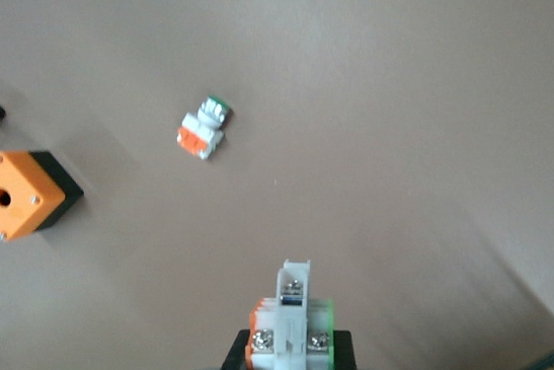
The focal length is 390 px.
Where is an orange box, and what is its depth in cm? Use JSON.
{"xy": [26, 193], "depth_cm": 42.4}
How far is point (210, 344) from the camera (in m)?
0.505
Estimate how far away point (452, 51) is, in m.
0.398
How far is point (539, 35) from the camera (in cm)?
38.5
